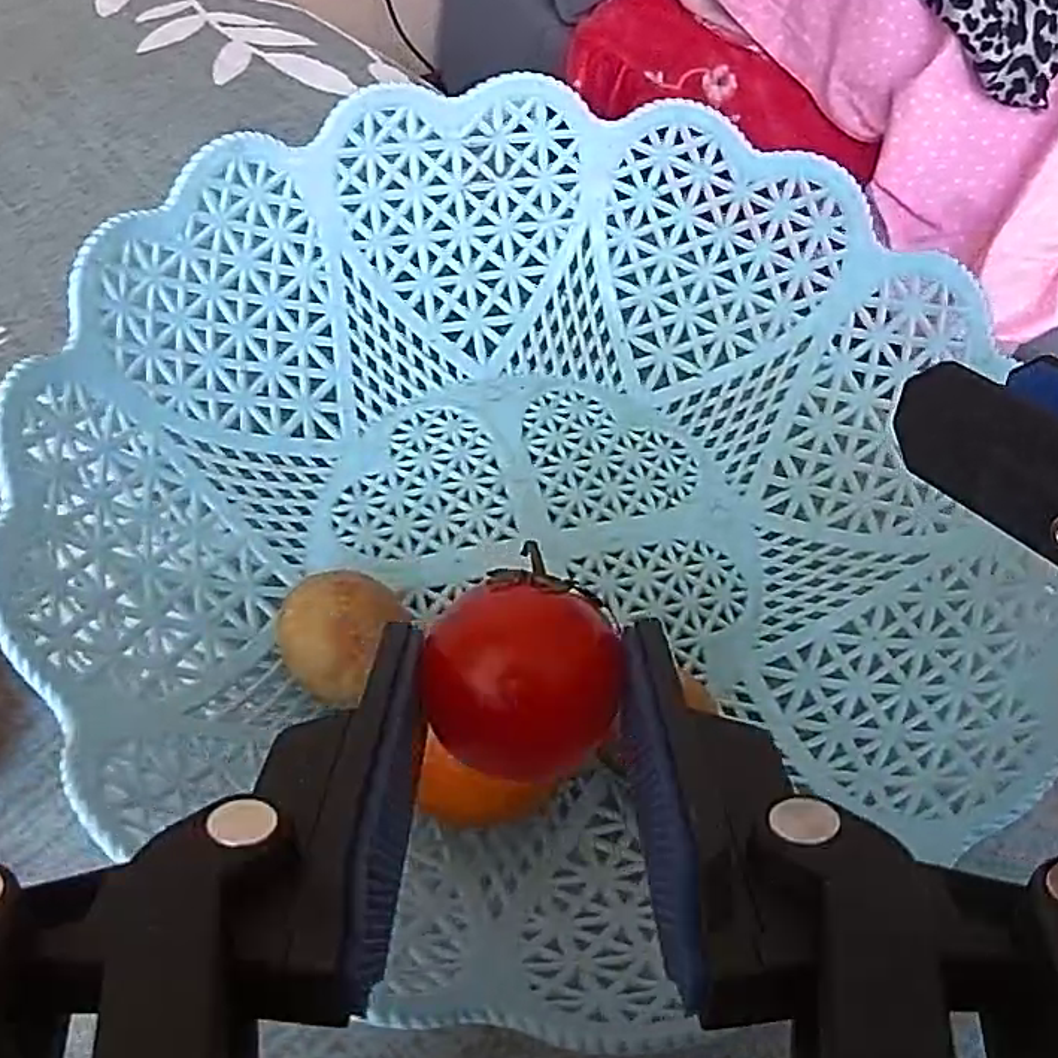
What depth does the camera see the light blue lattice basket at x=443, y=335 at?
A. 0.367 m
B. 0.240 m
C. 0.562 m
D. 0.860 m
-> B
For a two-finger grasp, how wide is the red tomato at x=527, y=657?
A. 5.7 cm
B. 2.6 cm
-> B
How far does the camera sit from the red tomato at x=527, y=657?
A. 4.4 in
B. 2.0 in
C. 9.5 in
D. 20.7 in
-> A
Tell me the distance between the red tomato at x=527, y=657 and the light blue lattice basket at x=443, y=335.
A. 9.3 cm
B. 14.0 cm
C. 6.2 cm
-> B
